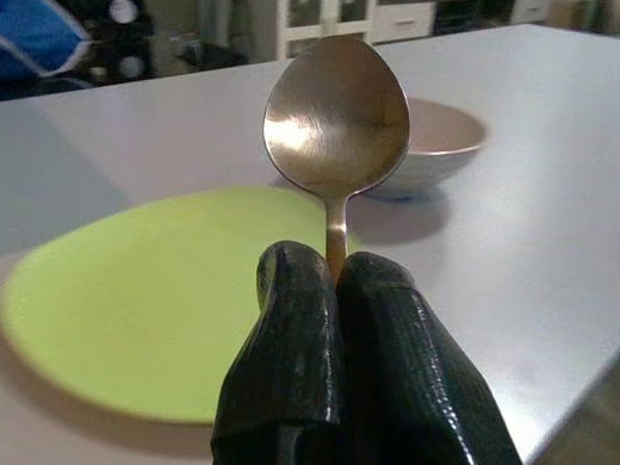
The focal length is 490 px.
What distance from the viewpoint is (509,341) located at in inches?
11.42

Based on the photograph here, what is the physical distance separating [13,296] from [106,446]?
113 millimetres

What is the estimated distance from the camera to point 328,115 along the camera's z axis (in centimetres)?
13.8

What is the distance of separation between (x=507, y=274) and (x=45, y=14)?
79.8 centimetres

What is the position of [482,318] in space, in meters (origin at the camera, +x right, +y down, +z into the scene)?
(0.109, 0.055, 0.307)

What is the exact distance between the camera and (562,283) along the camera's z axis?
1.127 feet

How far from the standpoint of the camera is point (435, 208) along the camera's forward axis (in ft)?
1.381

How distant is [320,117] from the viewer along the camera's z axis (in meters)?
0.138

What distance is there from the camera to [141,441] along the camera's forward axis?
22.0cm

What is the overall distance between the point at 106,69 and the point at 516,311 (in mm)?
990

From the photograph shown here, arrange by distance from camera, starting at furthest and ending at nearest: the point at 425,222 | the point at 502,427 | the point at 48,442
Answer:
the point at 425,222 > the point at 48,442 > the point at 502,427

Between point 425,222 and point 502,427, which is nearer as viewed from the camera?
point 502,427

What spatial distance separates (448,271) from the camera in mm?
347

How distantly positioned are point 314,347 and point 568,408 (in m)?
0.242

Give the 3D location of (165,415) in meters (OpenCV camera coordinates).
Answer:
(-0.066, 0.084, 0.218)

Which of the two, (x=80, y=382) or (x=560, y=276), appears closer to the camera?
(x=80, y=382)

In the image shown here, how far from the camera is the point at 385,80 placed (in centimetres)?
14.0

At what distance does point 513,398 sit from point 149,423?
18.5cm

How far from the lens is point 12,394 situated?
0.238 meters

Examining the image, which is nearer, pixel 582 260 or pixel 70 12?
pixel 582 260

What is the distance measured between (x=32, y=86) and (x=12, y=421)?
0.695m

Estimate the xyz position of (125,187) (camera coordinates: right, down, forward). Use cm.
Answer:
(-16.5, -4.0, 42.9)

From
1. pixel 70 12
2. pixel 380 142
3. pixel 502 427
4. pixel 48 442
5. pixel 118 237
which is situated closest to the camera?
pixel 502 427
